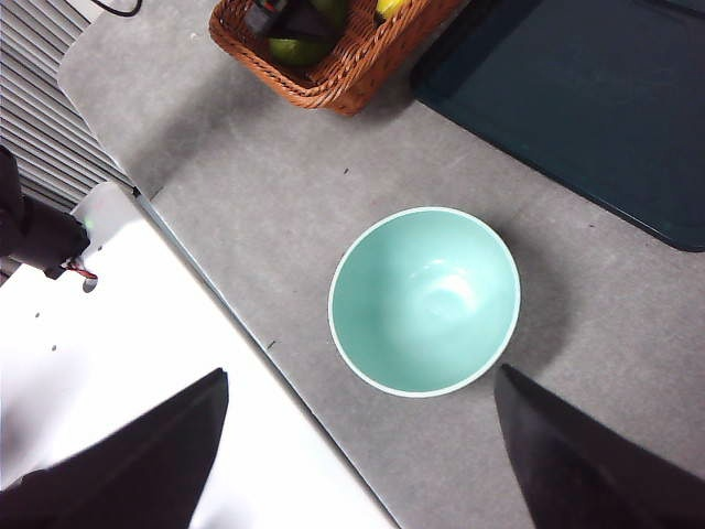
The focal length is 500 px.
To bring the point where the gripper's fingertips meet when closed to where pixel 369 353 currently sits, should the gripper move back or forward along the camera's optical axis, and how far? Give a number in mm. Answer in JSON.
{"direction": "forward", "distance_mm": 204}

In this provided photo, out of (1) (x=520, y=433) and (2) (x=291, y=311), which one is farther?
(2) (x=291, y=311)

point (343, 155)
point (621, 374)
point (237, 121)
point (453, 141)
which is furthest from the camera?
point (237, 121)

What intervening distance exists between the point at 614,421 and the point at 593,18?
299 mm

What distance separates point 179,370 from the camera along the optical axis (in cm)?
42.2

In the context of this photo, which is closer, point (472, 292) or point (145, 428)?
point (145, 428)

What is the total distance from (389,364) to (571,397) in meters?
0.113

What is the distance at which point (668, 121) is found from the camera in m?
0.336

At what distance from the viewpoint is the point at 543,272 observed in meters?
0.337

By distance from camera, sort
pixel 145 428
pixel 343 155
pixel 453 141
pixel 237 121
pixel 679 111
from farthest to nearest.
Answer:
pixel 237 121 → pixel 343 155 → pixel 453 141 → pixel 679 111 → pixel 145 428

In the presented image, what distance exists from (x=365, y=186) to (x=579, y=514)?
13.79 inches

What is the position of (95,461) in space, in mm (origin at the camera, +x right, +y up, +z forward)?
(-43, -32, 80)

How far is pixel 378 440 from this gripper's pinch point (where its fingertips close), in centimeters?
23.7

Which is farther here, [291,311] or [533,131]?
[291,311]

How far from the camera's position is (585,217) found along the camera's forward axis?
338mm

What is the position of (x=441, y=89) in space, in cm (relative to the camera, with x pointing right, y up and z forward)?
(6.7, 14.5, 41.6)

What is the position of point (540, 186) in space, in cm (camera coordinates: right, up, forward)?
(12.9, 5.5, 35.8)

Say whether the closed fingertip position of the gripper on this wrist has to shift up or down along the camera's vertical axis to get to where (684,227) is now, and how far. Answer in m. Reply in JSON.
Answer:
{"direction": "up", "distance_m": 0.052}

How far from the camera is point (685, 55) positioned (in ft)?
1.137

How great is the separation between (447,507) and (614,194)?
230 mm

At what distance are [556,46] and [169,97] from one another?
404 mm

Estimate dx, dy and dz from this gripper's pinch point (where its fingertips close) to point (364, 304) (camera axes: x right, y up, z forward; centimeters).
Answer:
(0.1, 0.0, 22.3)

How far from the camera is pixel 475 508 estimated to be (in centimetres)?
30.4

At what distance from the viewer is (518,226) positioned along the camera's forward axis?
35.4 centimetres

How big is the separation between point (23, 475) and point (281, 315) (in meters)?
0.284

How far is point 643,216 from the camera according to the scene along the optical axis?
0.320 metres

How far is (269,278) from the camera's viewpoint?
0.422 meters
